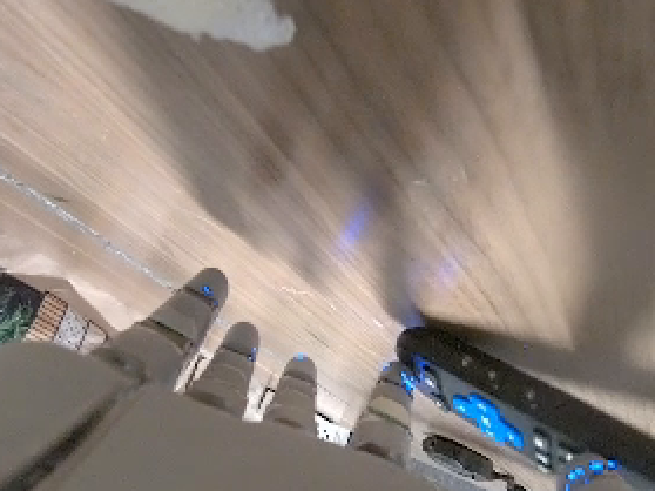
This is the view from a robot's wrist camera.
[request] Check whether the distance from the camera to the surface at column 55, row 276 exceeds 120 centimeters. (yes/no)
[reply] no
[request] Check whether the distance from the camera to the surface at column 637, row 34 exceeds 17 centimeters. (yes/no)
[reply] no
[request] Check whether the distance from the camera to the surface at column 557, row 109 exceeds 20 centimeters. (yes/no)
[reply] no
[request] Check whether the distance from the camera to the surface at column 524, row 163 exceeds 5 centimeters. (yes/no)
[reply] yes
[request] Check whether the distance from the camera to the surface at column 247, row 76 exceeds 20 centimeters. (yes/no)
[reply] no
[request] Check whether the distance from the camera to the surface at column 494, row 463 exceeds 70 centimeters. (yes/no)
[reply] no
